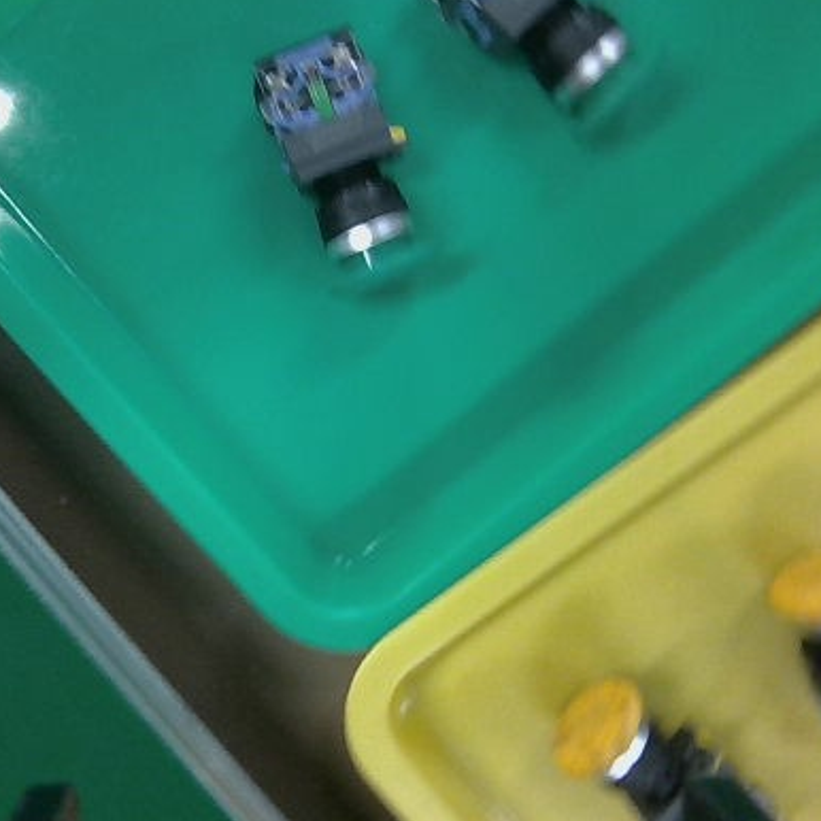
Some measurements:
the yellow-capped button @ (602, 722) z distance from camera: 339 millimetres.
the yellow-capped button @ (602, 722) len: 39 millimetres.
